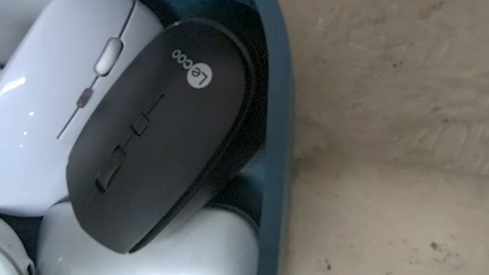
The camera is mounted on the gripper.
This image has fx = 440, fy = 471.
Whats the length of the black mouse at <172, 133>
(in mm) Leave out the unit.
93
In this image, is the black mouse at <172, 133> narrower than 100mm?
Yes.
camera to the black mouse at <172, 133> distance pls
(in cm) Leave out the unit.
16.0
